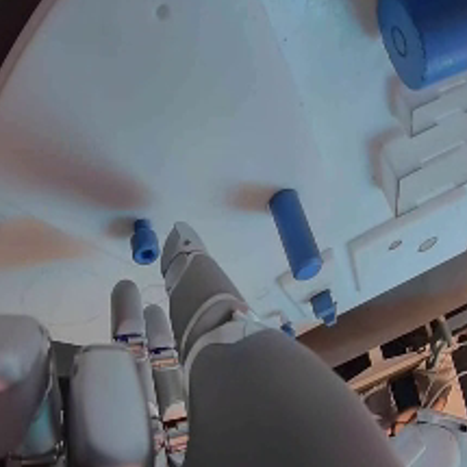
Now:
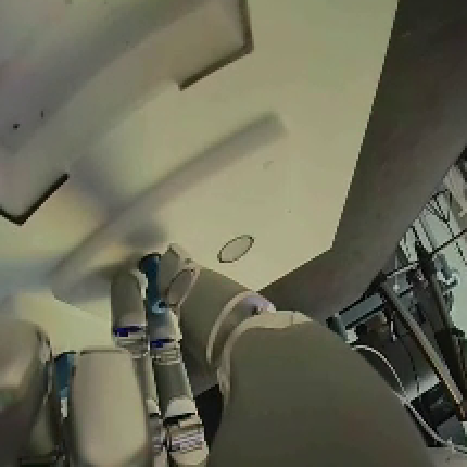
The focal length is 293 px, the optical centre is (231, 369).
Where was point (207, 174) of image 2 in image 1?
[432, 210]
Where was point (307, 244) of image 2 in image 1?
[452, 248]
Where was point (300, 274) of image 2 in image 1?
[440, 269]
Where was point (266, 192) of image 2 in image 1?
[447, 218]
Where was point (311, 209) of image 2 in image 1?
[461, 227]
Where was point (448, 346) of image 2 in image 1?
out of view
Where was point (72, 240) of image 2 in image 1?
[371, 228]
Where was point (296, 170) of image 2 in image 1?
[461, 208]
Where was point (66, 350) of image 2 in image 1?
[323, 291]
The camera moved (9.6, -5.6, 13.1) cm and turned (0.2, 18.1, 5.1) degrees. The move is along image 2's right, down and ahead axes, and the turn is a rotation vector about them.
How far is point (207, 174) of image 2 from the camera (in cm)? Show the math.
Match in image 1: (432, 210)
Lens distortion: too large to triangulate
Depth by eye ≈ 10.1 cm
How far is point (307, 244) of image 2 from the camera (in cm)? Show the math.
Match in image 1: (452, 248)
Lens distortion: too large to triangulate
Depth by eye ≈ 22.1 cm
